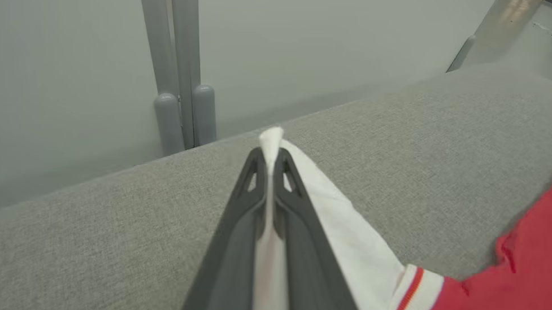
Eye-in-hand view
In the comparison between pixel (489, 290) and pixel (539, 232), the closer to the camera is pixel (489, 290).
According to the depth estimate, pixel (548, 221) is 22.9 cm from the camera.
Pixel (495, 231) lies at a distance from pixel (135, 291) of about 25.2 cm.
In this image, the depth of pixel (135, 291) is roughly 14.6 cm.
